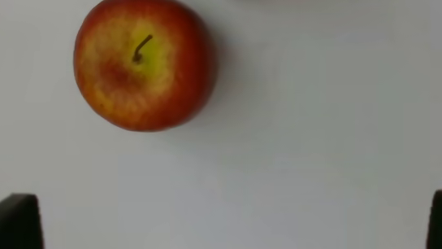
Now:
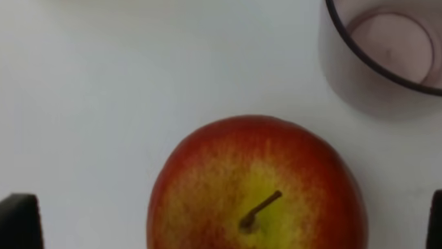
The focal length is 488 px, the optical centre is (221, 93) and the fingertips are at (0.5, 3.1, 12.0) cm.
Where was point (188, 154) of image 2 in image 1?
[96, 15]
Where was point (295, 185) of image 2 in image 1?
[164, 33]
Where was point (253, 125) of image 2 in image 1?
out of view
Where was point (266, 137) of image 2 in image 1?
[146, 5]
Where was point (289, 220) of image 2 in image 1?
[160, 54]
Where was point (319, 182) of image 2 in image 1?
[178, 31]
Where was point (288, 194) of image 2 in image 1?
[159, 38]
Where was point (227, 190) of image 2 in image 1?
[123, 38]
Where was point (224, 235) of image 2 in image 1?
[122, 65]
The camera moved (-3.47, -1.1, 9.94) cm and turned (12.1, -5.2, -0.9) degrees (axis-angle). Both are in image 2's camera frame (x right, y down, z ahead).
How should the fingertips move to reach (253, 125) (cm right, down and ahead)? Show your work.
In image 1: out of view, so can't triangulate
Estimated depth ≈ 18.1 cm
Right of the camera = (x − centre x) × depth ÷ focal length = (253 − 221) × 18.1 ÷ 488 = 1.2 cm
Down from the camera = (y − centre y) × depth ÷ focal length = (125 − 93) × 18.1 ÷ 488 = 1.2 cm
From the fingertips = (right, down, depth) − fingertips = (1.2, 1.2, 18.1) − (0.5, 3.1, 12.0) = (0.7, -1.9, 6.1) cm
Would closing now pinch that exact spot? no
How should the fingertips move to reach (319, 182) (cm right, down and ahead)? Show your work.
In image 1: (178, 31)
Lens distortion: small
Without the rotation = (178, 31) rotated by (-12.1, 5.2, 0.9) degrees = (223, 134)
Shift in x = 223 − 319 = -96 px
Pixels from centre = 223 − 221 = 2 px
Depth = (focal length × move right − pixels from centre × move ahead) ÷ shift = (488 × (-3.47) − 2 × 9.94) ÷ (-96) = (-1693.36 − 19.88) ÷ (-96) = -1713.24 ÷ (-96) = 17.8 cm
Right of the camera = (x − centre x) × depth ÷ focal length = (319 − 221) × 17.8 ÷ 488 = 3.6 cm
Down from the camera = (y − centre y) × depth ÷ focal length = (182 − 93) × 17.8 ÷ 488 = 3.2 cm
From the fingertips = (right, down, depth) − fingertips = (3.6, 3.2, 17.8) − (0.5, 3.1, 12.0) = (3.1, 0.1, 5.8) cm
Would closing now pinch that exact spot? no
